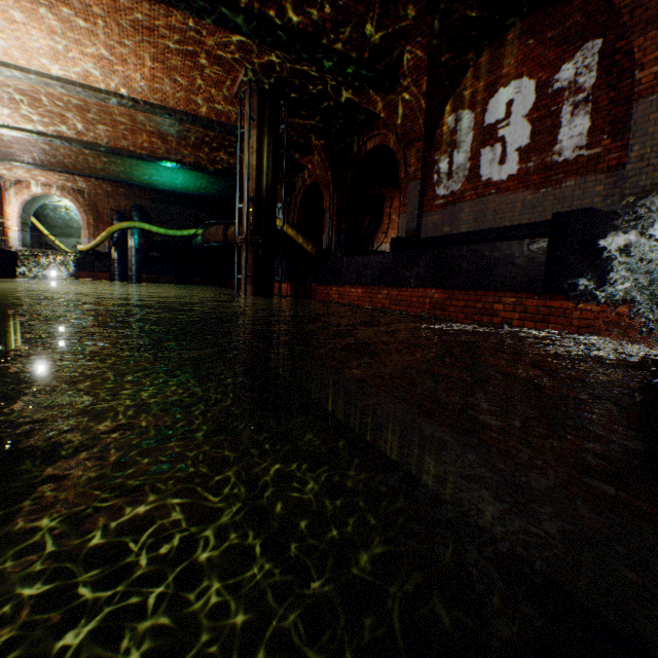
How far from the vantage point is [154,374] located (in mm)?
15227

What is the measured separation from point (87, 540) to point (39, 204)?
91.7ft

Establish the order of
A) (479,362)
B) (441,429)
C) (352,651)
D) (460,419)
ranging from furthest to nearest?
1. (441,429)
2. (460,419)
3. (479,362)
4. (352,651)

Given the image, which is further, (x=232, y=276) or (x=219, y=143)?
(x=232, y=276)

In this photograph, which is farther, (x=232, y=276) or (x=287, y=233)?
(x=232, y=276)

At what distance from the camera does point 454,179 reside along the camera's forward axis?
8148 millimetres

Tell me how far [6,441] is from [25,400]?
3.18 meters

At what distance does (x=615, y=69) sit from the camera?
532 cm

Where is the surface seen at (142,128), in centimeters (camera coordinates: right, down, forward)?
(-705, -760, 1244)

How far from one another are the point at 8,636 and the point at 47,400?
888cm

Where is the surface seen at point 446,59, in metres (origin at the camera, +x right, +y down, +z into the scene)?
(2.66, -6.09, 7.42)

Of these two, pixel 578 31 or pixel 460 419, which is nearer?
pixel 460 419

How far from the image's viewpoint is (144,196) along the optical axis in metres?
22.3

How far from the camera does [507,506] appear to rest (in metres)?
4.65

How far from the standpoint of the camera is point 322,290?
9.62 m

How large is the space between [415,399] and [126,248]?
22.9 m

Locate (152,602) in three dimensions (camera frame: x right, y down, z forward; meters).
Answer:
(-2.51, 3.90, 4.69)

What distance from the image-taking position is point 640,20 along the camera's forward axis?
4766 mm

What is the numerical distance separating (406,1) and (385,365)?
7.11 metres

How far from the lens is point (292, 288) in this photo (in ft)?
38.2

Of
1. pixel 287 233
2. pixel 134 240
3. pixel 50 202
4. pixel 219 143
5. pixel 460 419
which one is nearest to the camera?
pixel 460 419

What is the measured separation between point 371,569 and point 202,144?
50.4 feet

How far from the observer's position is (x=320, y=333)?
32.1ft
